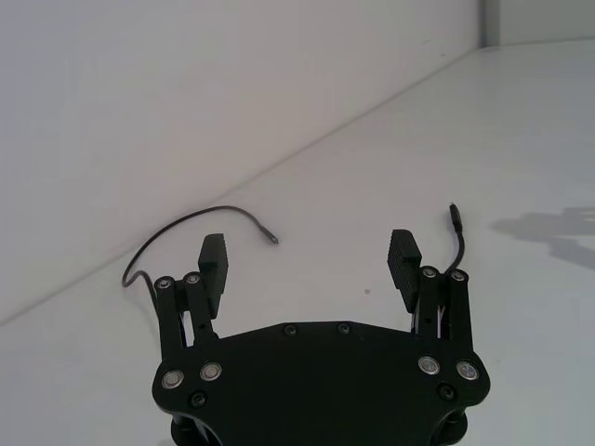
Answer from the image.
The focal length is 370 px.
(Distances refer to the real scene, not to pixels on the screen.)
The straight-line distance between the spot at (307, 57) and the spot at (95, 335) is 550 mm.
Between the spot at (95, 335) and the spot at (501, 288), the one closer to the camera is the spot at (501, 288).
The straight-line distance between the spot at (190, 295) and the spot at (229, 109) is 495 mm.
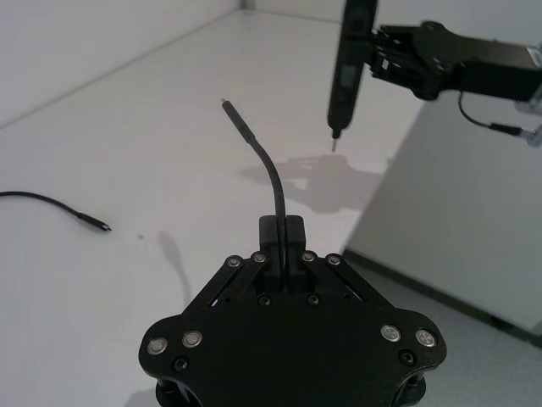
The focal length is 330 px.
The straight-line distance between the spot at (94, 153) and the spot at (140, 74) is 253 mm.
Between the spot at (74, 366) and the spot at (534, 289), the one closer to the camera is the spot at (74, 366).
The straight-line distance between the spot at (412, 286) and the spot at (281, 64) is 796 mm.
